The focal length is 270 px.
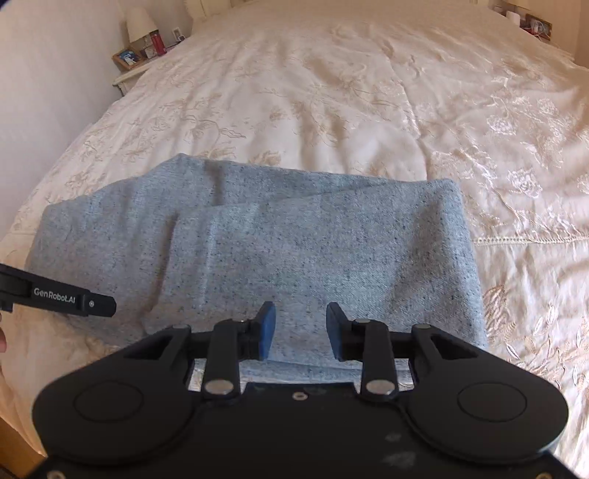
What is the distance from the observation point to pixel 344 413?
0.05 metres

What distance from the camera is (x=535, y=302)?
164 mm

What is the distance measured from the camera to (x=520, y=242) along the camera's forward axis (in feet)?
0.65

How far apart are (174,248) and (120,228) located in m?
0.10

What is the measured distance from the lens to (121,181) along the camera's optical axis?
307 mm

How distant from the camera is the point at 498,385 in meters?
0.05

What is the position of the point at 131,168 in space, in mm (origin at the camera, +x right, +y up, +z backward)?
(-269, 117, -360)

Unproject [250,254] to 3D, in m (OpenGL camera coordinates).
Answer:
(-0.046, -0.010, -0.235)

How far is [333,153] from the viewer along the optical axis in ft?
0.96

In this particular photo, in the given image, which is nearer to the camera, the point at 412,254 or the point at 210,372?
the point at 210,372

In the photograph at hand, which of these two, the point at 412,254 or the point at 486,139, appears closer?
the point at 412,254

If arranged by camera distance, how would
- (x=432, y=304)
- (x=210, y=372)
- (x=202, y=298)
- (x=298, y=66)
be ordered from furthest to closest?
(x=298, y=66) > (x=202, y=298) > (x=432, y=304) > (x=210, y=372)

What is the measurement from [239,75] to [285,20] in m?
0.60

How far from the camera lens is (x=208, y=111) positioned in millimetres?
407

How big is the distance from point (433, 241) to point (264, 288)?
0.466 ft

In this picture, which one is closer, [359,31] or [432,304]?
[432,304]

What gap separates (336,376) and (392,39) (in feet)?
2.37

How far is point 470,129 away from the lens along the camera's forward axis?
0.978ft

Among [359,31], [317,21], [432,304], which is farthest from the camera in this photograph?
[317,21]

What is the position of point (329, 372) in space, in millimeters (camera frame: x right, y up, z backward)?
(16, -79, -155)

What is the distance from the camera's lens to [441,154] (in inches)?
10.85

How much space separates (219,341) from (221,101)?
17.83 inches

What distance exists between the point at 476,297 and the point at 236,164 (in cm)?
26.9
